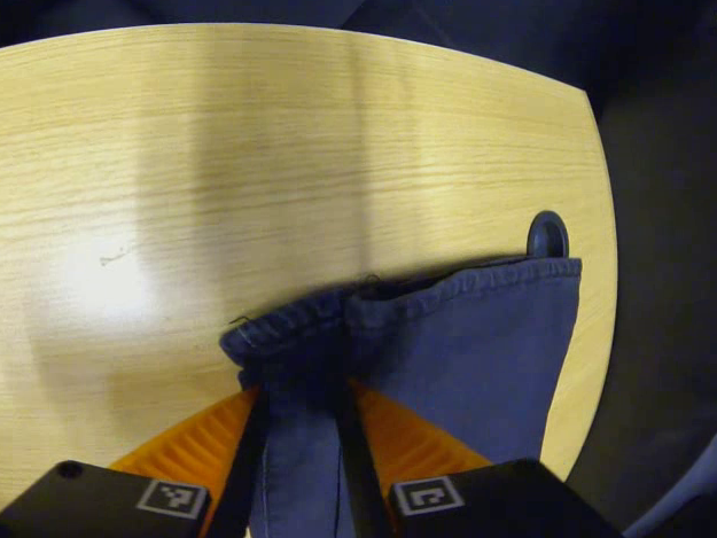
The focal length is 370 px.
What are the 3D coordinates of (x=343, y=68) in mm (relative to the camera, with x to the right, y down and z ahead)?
(-4, -116, 162)

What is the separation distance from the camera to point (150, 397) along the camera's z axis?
0.128 metres

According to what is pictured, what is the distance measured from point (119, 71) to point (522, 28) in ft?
1.238

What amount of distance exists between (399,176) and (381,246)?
0.135 ft

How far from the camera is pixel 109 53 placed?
107 mm

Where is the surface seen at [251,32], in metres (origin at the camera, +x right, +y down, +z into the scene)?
(-0.047, -0.129, 0.136)

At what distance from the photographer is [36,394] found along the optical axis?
10.4cm

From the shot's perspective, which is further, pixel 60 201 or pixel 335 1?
pixel 335 1

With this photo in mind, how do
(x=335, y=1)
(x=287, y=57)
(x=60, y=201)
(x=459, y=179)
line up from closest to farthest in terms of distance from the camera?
(x=60, y=201), (x=287, y=57), (x=459, y=179), (x=335, y=1)

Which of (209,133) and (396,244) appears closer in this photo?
(209,133)

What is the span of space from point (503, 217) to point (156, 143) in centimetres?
19.4

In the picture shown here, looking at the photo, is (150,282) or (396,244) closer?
(150,282)

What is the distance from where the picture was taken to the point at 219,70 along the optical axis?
5.22 inches

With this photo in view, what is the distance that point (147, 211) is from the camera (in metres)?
0.124

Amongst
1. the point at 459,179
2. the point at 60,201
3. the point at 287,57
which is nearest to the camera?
the point at 60,201

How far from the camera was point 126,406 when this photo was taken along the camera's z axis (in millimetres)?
124

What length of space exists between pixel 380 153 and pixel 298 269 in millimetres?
76

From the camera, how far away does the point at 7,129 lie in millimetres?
89

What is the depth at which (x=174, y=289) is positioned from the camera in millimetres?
131

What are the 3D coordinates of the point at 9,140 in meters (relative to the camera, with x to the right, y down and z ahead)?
(-0.142, -0.058, 0.090)

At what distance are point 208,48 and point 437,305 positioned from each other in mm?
172

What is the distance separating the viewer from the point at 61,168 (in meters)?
0.105

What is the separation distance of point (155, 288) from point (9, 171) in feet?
0.288
